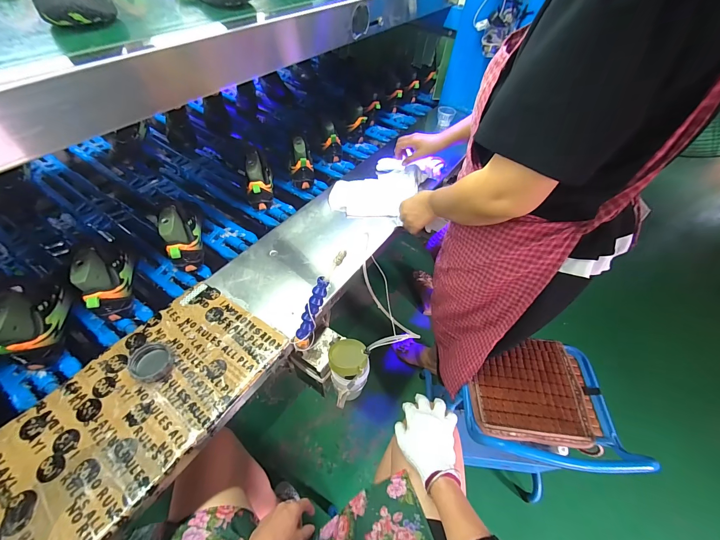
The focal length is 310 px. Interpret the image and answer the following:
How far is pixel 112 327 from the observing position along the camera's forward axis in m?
0.60

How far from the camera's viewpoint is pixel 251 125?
1.13m

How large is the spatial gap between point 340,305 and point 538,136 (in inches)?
42.59

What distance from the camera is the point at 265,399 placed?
1184mm

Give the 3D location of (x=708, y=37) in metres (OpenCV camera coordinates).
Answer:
(0.345, -0.230, 0.306)

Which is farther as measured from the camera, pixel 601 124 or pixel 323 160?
pixel 323 160

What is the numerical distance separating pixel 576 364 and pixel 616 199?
23.66 inches

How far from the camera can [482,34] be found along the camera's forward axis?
3.272 feet

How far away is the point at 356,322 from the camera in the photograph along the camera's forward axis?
4.456 ft

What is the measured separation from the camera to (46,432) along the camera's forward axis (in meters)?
0.46

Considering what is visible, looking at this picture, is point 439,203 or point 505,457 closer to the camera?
point 439,203

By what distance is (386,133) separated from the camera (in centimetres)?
113.5

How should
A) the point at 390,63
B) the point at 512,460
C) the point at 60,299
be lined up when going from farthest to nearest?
the point at 390,63 > the point at 512,460 > the point at 60,299

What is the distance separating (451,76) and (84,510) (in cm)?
146.5

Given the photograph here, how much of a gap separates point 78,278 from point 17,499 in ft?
1.03

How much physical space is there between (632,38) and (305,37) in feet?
2.85

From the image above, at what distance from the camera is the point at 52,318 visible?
544 millimetres

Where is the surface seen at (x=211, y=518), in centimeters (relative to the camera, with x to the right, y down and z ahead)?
(-23.8, 39.8, 49.6)

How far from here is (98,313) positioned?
56.9 centimetres

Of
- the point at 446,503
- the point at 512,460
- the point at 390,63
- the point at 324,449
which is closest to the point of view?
the point at 446,503

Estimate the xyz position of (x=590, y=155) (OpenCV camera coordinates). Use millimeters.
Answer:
(290, -144, 390)

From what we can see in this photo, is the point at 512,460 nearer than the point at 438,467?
No

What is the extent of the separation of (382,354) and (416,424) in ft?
2.46
